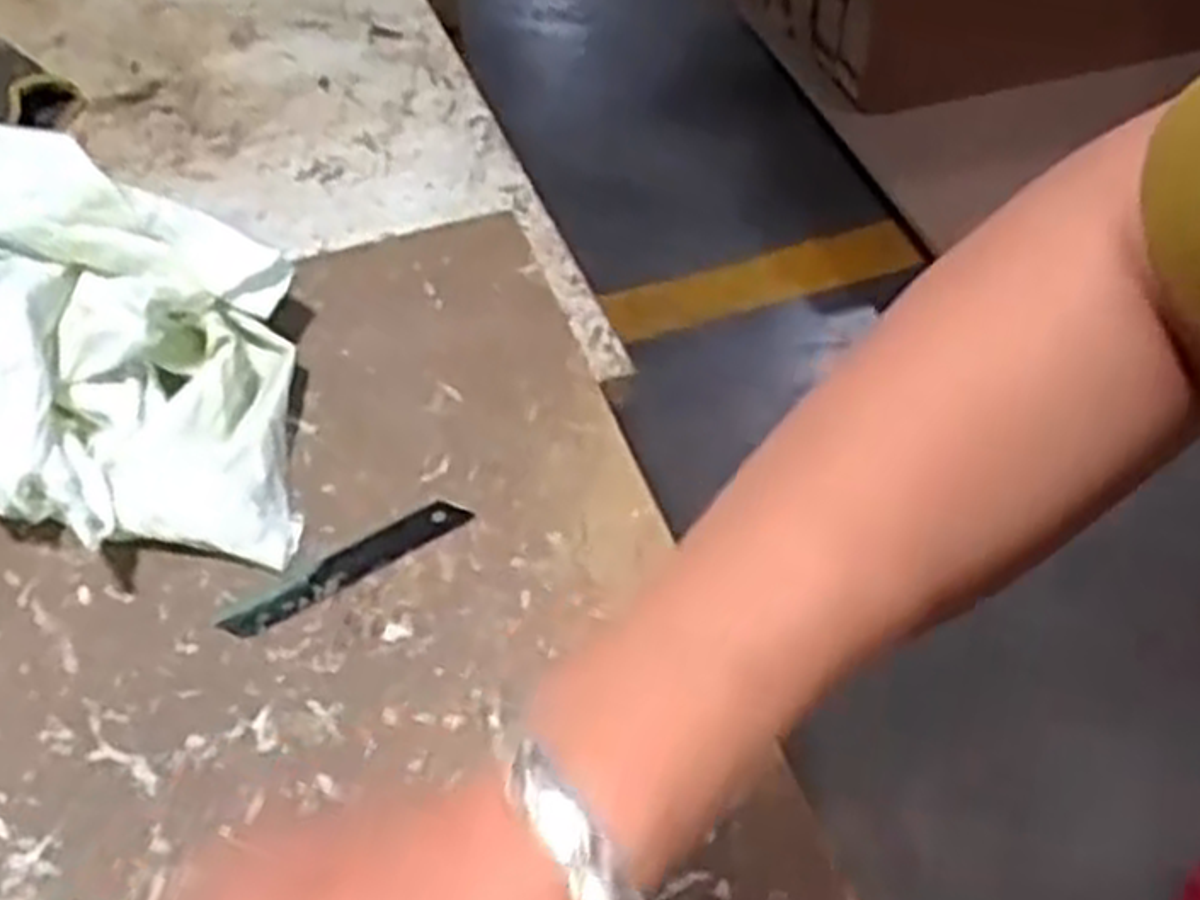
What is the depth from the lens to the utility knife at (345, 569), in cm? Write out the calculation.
Opposite edges: (224, 632), (460, 506)
Real size across the view ≈ 10.2 cm
Size in the image = √((460 − 224)² + (632 − 506)²) = 268 px
Focal length ≈ 1330 px
Distance from the camera = focal length × real size / size in the image = 1330 × 10.2 / 268 = 50.6 cm
